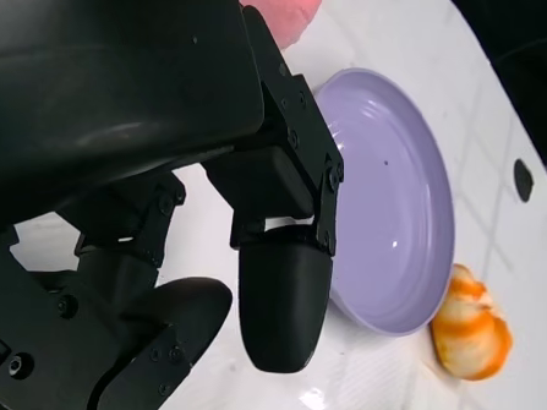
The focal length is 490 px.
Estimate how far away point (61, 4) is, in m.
0.063
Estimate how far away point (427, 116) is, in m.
0.472
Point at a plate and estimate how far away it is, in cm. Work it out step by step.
Location: (394, 213)
Endpoints: (378, 75), (399, 335)
Apparent size = √((399 - 378)² + (335 - 75)²) = 261 px
Physical size ≈ 20.0 cm
Depth = focal length · physical size / apparent size = 490 · 20.0 / 261 = 37.5 cm
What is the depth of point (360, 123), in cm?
38.3
